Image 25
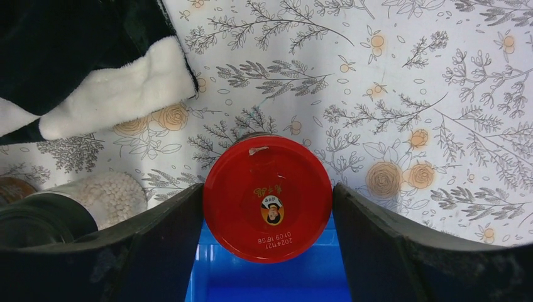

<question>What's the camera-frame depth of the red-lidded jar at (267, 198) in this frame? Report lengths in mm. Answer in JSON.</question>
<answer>{"answer_mm": 135}</answer>
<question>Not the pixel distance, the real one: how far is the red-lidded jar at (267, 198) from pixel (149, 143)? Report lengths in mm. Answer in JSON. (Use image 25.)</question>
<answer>{"answer_mm": 172}</answer>
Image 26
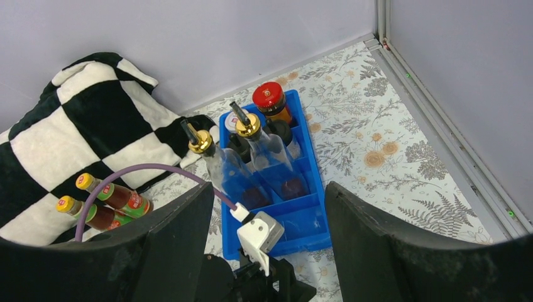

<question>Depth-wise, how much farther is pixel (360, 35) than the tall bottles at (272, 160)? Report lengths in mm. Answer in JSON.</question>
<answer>{"answer_mm": 346}</answer>
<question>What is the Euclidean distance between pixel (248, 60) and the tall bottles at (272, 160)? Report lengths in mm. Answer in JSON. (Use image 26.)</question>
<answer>{"answer_mm": 448}</answer>
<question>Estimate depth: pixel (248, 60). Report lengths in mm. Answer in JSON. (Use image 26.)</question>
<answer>{"answer_mm": 775}</answer>
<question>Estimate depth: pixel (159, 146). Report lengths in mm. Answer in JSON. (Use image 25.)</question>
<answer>{"answer_mm": 261}</answer>
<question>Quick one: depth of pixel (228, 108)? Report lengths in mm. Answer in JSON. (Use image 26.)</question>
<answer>{"answer_mm": 794}</answer>
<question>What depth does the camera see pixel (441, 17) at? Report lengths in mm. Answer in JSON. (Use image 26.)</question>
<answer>{"answer_mm": 500}</answer>
